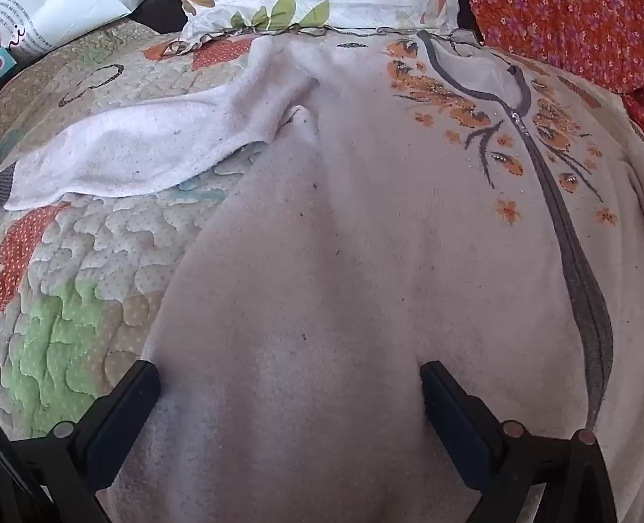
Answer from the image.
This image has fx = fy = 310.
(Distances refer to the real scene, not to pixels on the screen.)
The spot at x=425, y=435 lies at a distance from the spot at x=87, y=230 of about 20.8 centimeters.
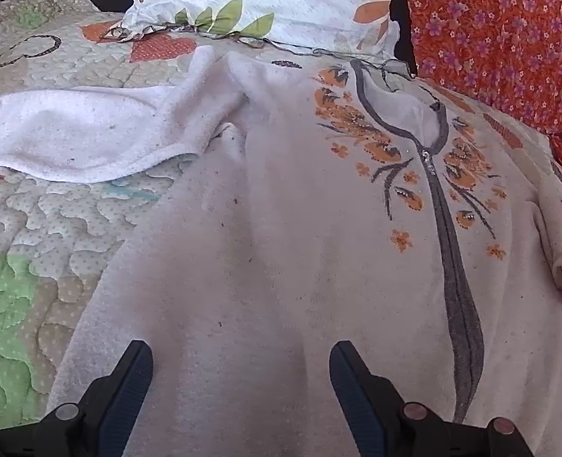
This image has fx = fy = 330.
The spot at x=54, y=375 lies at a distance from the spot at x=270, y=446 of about 10.1 centimeters.
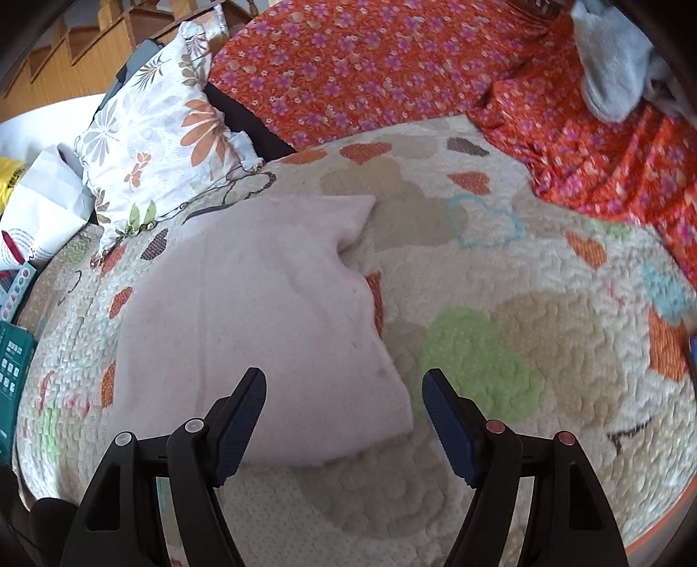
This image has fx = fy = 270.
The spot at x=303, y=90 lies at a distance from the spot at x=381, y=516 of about 62.0 centimeters.
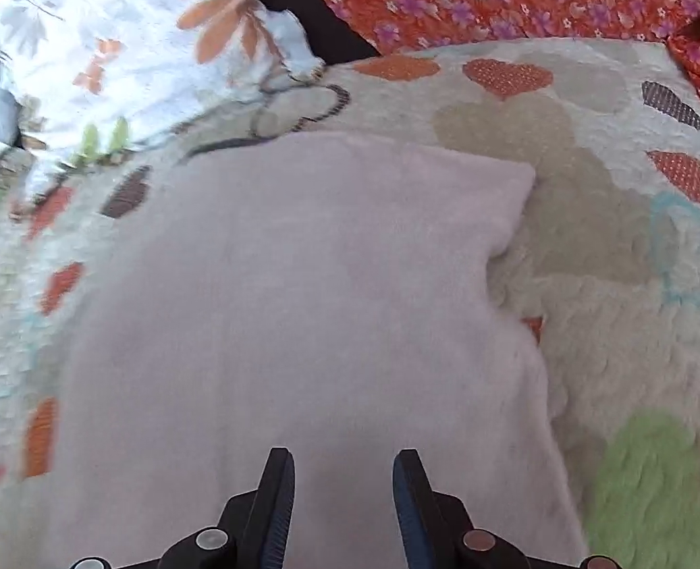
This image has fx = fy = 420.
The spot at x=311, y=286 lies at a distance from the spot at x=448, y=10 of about 43.6 centimeters.
